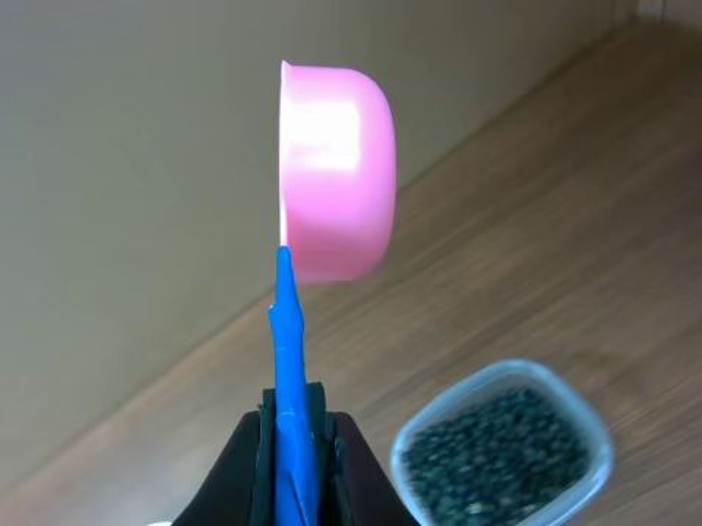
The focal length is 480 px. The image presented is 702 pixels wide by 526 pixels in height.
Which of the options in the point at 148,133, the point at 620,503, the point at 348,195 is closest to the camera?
the point at 348,195

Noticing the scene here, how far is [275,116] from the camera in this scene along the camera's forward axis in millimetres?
503

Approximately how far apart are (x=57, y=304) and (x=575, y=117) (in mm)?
663

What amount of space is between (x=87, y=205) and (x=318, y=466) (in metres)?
0.48

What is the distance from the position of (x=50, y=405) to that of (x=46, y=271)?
24.3cm

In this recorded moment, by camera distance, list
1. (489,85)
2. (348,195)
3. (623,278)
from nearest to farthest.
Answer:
(348,195) → (623,278) → (489,85)

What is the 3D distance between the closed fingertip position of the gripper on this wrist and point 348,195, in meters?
0.07

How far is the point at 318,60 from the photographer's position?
0.49 m

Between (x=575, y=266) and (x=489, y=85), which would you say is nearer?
(x=575, y=266)

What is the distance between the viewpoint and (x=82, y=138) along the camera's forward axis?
42.1 cm

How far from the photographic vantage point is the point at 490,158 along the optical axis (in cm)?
63.2

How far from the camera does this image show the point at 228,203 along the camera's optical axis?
545 mm

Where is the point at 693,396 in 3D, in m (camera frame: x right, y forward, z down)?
(0.282, 0.421, 0.111)

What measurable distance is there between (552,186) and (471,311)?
7.07 inches

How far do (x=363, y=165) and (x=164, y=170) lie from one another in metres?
0.40

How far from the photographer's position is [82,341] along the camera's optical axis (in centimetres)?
57.0

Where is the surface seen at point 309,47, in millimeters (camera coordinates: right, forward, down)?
(-43, 473, -217)

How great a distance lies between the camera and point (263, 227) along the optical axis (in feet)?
1.94

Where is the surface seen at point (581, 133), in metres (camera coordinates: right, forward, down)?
(0.273, 0.596, -0.155)

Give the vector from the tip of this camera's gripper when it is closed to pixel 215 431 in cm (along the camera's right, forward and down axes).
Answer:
(-16.3, 49.6, 18.1)

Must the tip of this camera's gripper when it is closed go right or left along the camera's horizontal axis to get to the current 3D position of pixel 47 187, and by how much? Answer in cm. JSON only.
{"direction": "left", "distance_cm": 28.6}

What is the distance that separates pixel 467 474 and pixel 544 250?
0.849ft

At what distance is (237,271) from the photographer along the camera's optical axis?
2.029 ft

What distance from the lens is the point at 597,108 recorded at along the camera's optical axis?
60.4 cm

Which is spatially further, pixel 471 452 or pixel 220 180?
pixel 220 180

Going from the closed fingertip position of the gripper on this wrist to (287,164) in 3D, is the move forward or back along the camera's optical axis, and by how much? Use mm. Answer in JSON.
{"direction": "forward", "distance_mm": 43}
